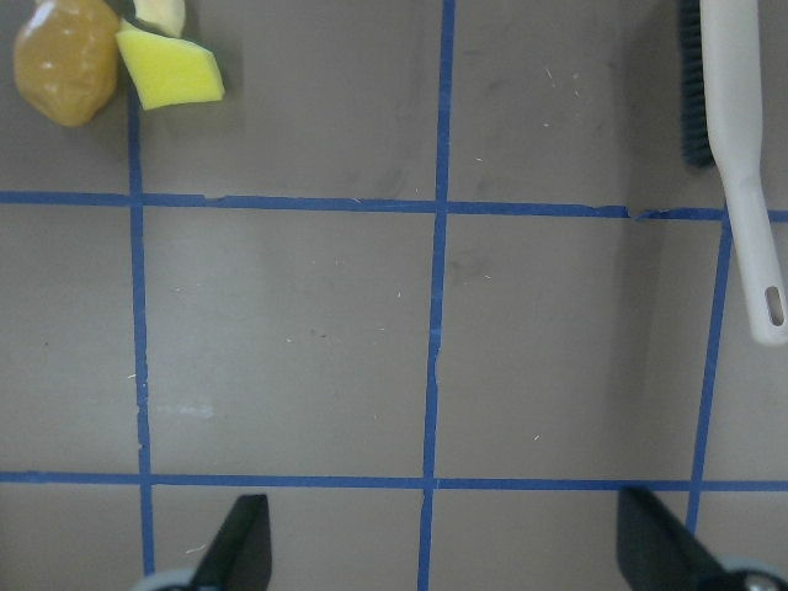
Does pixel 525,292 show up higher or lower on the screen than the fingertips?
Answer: higher
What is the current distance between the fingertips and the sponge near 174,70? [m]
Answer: 0.374 meters
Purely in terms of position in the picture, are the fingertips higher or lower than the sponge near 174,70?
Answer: lower
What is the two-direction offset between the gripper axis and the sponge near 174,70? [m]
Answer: left: 0.174 meters, then up: 0.194 meters
